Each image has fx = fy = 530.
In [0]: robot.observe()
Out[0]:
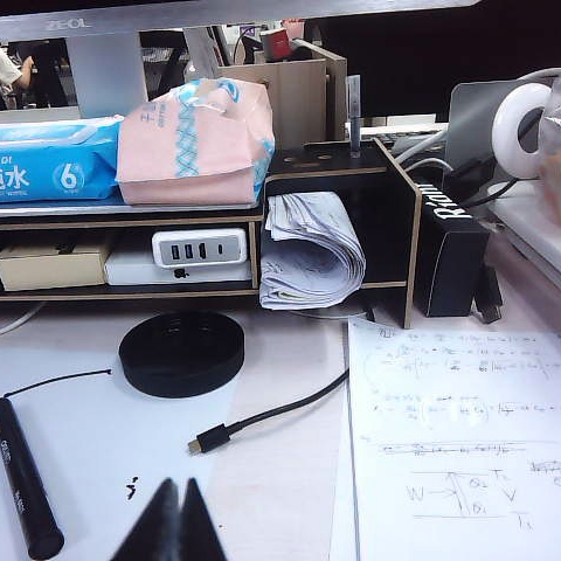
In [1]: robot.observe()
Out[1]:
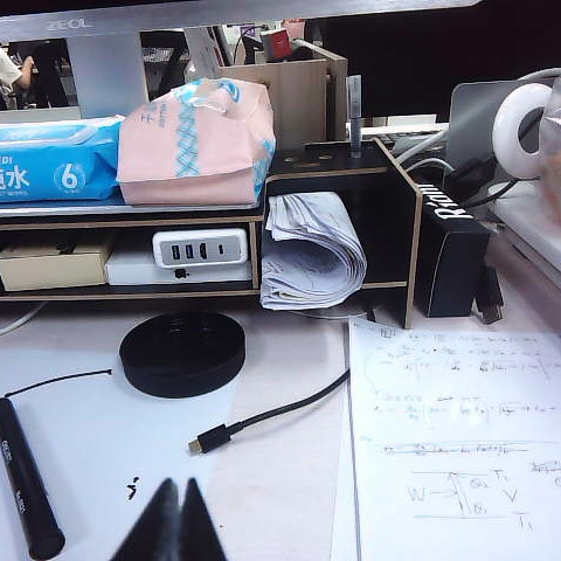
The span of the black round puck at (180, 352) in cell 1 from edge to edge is 0.10 m.
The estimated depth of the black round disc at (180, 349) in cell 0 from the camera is 0.42 m.
